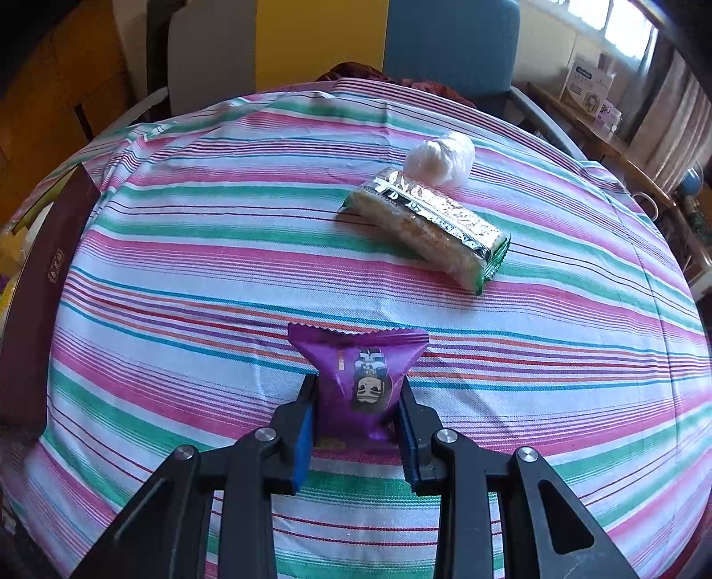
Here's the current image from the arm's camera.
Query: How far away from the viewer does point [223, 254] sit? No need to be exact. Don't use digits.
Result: Sixteen centimetres
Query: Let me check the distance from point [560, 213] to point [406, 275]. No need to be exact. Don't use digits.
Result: Twenty centimetres
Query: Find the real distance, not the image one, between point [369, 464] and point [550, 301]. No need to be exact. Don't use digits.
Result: Sixteen centimetres
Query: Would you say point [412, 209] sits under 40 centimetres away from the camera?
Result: Yes
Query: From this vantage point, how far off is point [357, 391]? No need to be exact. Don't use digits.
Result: Nine centimetres
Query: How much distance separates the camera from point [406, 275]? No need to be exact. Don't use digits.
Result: Sixteen centimetres
